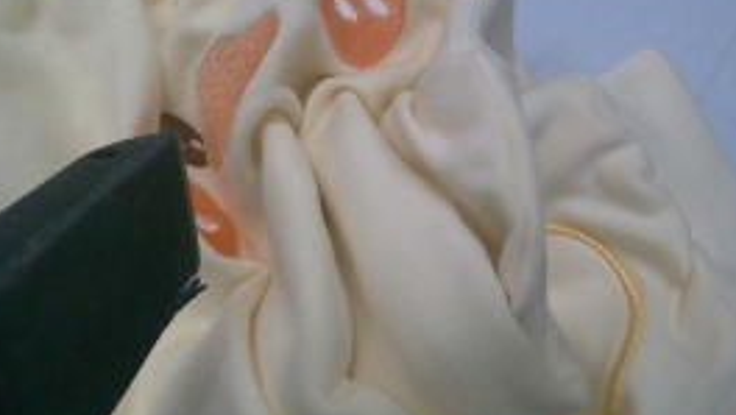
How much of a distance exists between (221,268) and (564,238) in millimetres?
81

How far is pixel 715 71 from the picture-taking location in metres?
0.212

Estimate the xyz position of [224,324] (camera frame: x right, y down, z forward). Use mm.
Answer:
(-26, 22, 118)

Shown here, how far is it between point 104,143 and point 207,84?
0.082 ft

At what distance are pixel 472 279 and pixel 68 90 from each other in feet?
0.331

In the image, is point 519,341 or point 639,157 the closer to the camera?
point 519,341

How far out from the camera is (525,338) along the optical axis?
3.86 inches

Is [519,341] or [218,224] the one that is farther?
[218,224]

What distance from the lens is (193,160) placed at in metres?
0.155

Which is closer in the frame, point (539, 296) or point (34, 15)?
point (539, 296)

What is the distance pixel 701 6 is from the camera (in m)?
0.224

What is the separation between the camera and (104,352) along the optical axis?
7.1 centimetres

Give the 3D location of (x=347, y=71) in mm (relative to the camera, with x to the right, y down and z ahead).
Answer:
(-4, -31, 139)

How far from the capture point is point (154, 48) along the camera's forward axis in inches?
5.86

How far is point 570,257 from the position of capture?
0.146 m

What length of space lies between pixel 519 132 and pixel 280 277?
0.052 meters

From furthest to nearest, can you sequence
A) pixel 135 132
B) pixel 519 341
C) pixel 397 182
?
pixel 135 132 > pixel 397 182 > pixel 519 341

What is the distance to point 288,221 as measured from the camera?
0.384 ft

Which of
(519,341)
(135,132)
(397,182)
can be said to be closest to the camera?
(519,341)

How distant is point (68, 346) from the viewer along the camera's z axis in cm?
6.6

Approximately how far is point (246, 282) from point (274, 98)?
38 millimetres

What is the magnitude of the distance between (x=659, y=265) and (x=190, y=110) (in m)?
0.120

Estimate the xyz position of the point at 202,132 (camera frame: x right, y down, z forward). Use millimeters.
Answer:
(-38, -18, 151)
